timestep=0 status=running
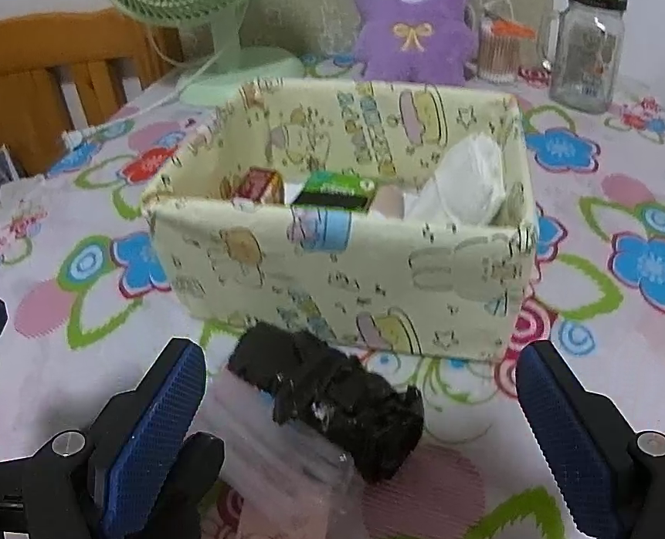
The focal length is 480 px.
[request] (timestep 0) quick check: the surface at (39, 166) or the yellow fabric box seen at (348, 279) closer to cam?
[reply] The yellow fabric box seen at (348, 279).
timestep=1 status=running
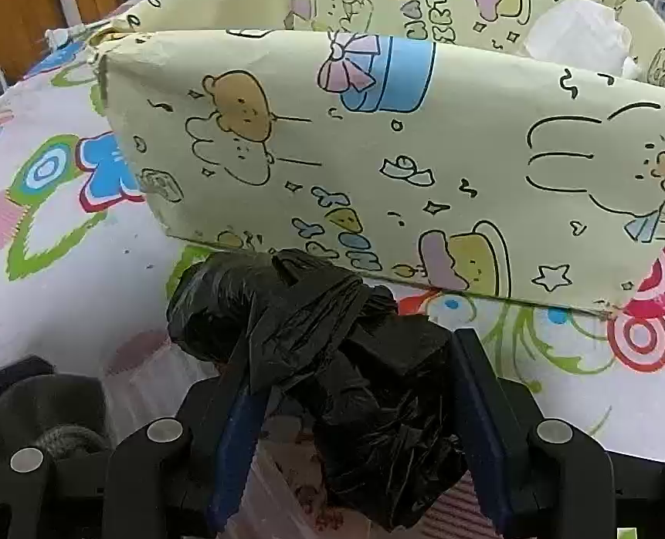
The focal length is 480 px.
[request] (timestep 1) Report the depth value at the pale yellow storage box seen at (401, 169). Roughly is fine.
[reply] 130 millimetres.
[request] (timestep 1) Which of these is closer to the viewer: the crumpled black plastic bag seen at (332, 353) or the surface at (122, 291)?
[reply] The crumpled black plastic bag seen at (332, 353).
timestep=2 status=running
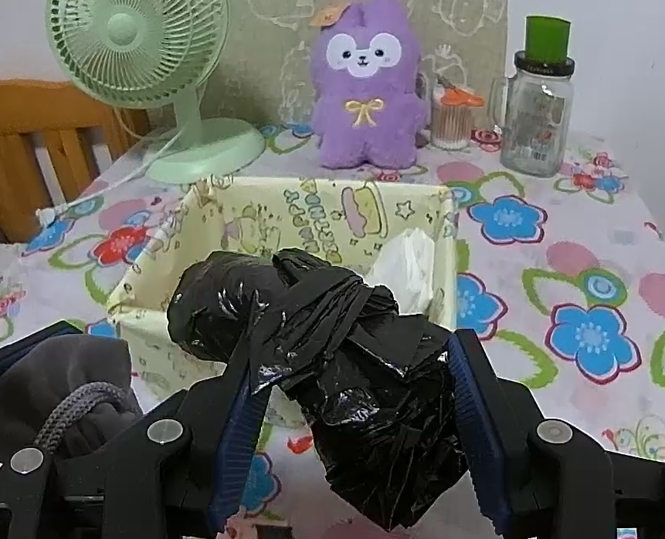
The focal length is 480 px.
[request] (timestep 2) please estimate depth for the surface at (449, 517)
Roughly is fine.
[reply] 242 millimetres.
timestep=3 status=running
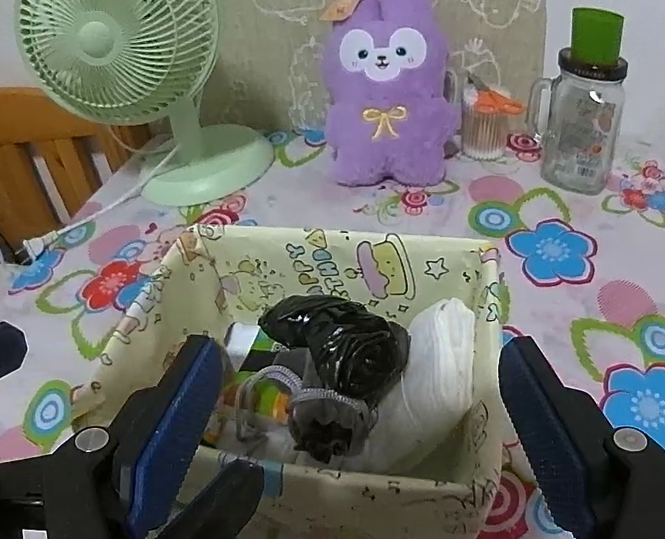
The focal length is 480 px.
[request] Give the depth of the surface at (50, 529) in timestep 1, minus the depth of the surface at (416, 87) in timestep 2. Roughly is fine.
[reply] -486 millimetres.
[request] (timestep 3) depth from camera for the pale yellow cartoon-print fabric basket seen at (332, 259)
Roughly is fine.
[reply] 290 millimetres.
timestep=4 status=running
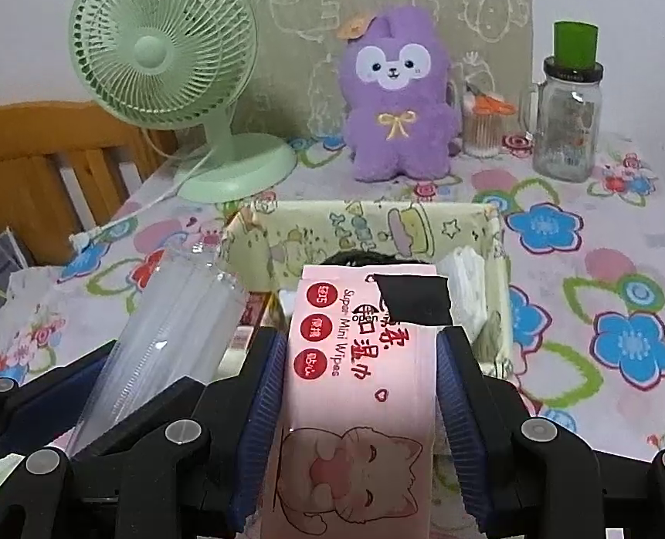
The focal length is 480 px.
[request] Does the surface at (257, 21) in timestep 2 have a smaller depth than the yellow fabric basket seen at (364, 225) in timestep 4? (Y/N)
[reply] N.
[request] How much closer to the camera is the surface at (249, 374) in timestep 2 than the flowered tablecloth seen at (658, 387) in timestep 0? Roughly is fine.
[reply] 122 millimetres.
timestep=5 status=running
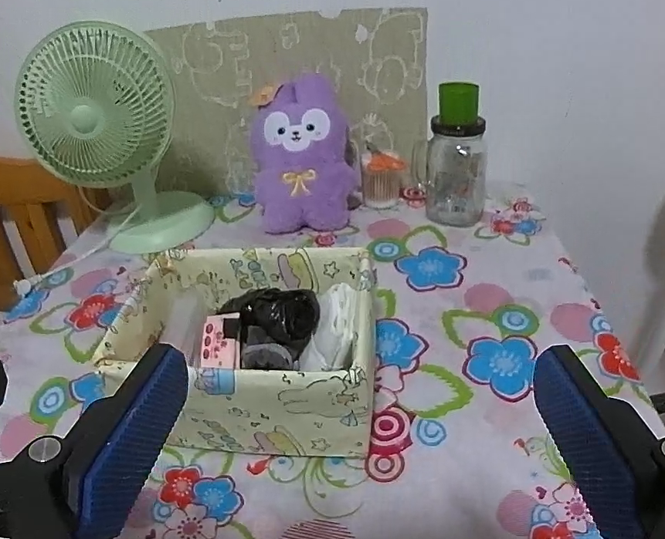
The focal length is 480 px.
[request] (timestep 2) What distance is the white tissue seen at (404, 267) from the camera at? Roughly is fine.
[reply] 284 millimetres.
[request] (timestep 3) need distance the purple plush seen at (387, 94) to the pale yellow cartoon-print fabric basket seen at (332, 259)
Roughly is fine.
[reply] 233 millimetres.
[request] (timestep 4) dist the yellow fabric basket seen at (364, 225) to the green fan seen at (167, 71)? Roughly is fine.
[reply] 266 millimetres.
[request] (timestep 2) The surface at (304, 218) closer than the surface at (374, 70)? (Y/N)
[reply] Y.
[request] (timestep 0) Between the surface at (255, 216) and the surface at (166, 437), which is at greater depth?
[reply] The surface at (255, 216).
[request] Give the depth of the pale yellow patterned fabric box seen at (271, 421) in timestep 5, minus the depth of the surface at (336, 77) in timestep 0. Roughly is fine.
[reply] -254 millimetres.
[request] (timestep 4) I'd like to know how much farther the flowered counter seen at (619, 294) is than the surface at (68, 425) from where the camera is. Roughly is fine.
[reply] 242 millimetres.
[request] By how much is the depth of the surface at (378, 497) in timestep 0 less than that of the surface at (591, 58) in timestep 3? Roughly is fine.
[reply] 151 millimetres.
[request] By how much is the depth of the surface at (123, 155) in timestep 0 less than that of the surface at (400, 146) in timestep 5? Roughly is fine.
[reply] 243 millimetres.
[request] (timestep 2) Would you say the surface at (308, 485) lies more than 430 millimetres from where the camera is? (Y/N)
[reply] N.
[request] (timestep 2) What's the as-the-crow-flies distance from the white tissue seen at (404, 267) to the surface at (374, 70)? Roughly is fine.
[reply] 327 millimetres.
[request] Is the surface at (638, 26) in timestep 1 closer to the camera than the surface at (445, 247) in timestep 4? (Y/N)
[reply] Y.
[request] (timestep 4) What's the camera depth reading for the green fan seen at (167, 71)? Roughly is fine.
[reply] 432 millimetres.
